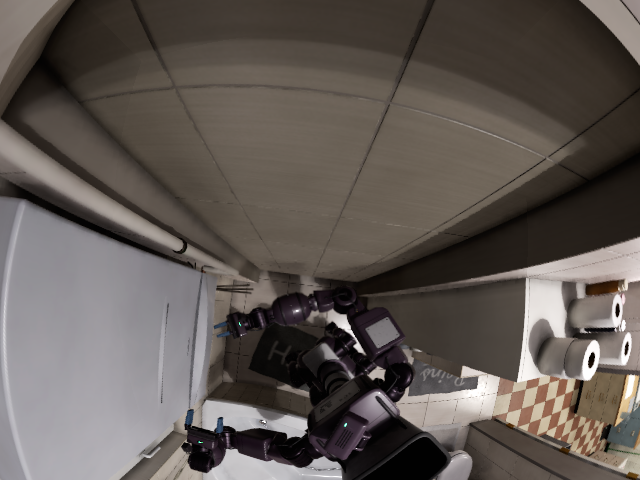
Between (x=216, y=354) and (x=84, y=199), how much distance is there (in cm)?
189.6

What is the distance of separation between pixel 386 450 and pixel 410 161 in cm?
82.5

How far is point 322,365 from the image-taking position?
4.929ft

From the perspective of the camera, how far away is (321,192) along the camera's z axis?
52.8 cm

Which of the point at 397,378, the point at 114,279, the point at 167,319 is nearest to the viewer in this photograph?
the point at 114,279

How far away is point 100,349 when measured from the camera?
285mm

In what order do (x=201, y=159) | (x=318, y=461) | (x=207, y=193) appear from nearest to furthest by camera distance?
(x=201, y=159)
(x=207, y=193)
(x=318, y=461)

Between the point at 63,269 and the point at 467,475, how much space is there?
2948 millimetres

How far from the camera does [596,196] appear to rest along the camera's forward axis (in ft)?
0.858

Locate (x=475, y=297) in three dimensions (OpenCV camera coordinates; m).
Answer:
(0.512, 0.189, 0.753)

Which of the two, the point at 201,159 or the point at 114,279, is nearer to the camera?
the point at 114,279

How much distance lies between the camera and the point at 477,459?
1620mm

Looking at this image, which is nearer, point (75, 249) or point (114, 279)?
point (75, 249)

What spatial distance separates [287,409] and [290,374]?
30.9cm

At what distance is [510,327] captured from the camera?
557mm

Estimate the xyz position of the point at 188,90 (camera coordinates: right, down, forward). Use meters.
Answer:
(-0.160, -0.181, 0.258)

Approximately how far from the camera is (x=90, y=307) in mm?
271

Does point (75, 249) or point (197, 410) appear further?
point (197, 410)

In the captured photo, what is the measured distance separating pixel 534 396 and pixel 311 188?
11.878 ft

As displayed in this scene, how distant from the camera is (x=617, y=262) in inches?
11.70

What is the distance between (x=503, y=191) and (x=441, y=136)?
0.207 m

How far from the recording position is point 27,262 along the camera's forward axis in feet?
0.518

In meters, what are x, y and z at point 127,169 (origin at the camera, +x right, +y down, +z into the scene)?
(-0.386, -0.141, 0.420)
